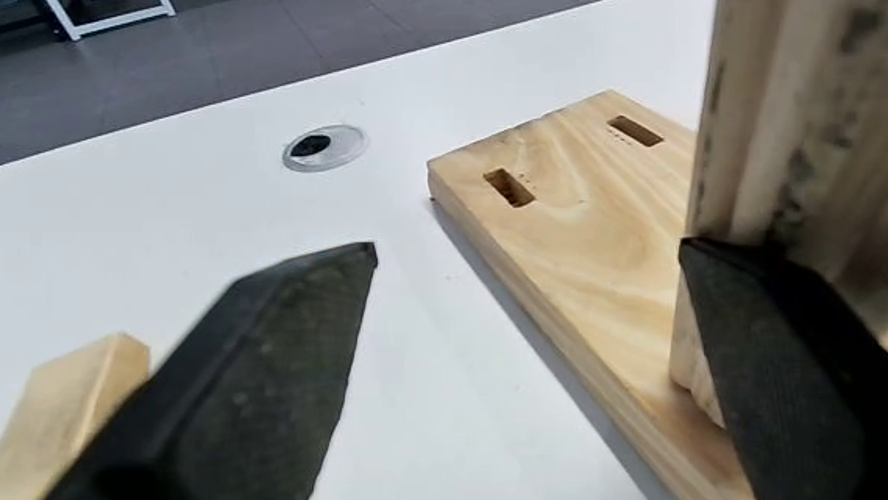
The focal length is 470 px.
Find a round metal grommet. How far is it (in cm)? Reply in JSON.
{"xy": [331, 146], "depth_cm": 33.8}
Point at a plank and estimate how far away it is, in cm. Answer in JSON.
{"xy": [570, 207], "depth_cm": 22.7}
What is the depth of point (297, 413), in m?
0.068
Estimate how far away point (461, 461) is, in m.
0.174
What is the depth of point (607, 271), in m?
0.196
